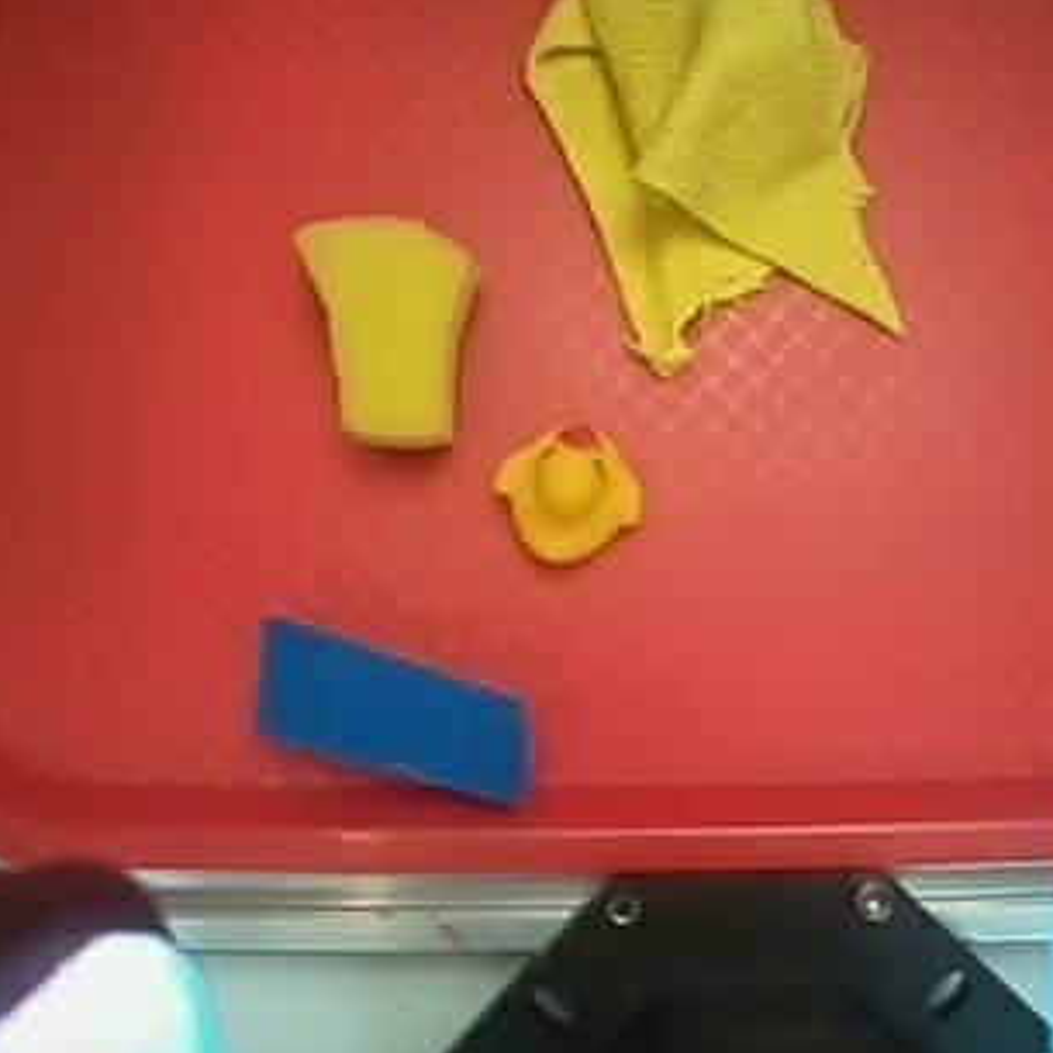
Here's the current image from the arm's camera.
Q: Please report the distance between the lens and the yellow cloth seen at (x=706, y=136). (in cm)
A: Approximately 27.0 cm.
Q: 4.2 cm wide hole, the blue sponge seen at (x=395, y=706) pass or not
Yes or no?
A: Yes.
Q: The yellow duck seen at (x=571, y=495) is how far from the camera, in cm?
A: Close to 27.5 cm.
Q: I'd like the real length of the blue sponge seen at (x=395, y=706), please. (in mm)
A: 69 mm end to end.
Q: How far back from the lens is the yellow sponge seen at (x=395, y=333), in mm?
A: 273 mm, roughly.
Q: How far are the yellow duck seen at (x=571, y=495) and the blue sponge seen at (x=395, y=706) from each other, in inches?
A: 2.6 in or so.
